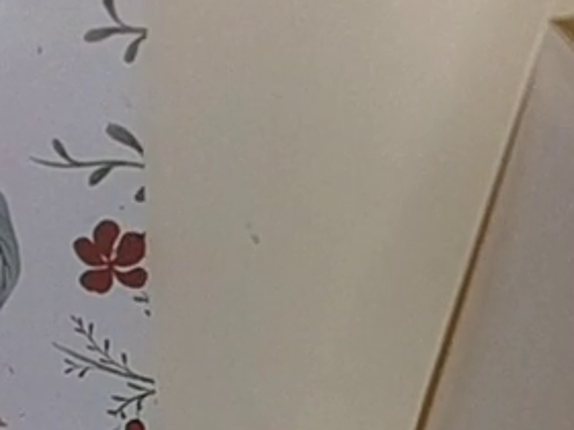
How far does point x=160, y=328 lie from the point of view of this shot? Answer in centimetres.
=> 15.4
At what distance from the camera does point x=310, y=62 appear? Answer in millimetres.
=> 117
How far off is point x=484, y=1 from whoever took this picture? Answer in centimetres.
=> 10.4
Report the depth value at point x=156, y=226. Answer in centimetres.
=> 14.5
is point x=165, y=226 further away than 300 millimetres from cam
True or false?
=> False.
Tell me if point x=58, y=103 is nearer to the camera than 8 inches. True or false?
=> True.
